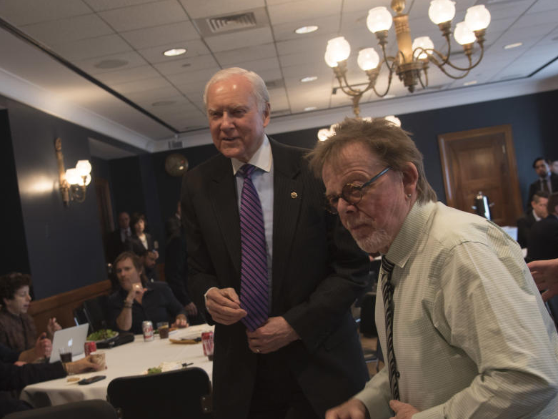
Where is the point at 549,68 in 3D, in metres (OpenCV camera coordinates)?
(4.57, -2.39, 11.82)

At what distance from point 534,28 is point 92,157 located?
7182 mm

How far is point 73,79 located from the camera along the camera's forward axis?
23.9 ft

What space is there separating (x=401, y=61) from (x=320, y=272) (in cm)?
341

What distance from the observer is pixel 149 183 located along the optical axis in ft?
41.7

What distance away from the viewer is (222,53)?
7.25 meters

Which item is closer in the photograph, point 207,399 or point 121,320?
point 207,399

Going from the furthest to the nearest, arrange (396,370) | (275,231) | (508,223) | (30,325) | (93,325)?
1. (508,223)
2. (93,325)
3. (30,325)
4. (275,231)
5. (396,370)

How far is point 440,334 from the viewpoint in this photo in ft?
4.43

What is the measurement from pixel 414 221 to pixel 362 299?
3636 mm

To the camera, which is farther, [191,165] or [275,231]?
[191,165]

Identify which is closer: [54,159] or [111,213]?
[54,159]

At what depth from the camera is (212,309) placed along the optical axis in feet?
6.18

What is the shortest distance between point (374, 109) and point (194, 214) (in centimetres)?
1114

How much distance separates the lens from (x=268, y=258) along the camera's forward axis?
203 centimetres

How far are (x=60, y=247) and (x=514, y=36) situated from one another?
6.38 metres

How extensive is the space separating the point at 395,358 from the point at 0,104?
6.18 m

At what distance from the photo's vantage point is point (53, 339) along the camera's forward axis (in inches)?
139

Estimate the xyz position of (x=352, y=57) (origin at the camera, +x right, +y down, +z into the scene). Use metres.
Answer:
(0.93, -1.94, 8.67)

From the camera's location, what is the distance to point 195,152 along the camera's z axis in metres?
13.1

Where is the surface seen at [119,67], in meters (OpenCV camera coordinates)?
(-1.73, -1.54, 7.11)

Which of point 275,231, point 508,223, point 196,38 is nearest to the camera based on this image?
point 275,231

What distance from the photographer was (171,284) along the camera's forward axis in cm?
738
